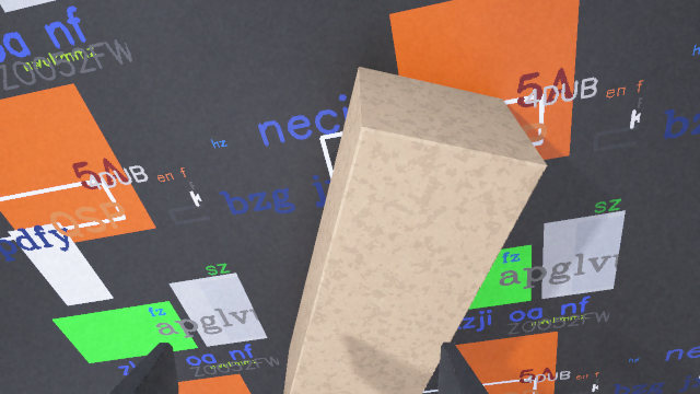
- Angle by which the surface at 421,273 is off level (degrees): 0
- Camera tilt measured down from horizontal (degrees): 55
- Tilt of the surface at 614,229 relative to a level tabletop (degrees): 0
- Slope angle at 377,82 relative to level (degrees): 90
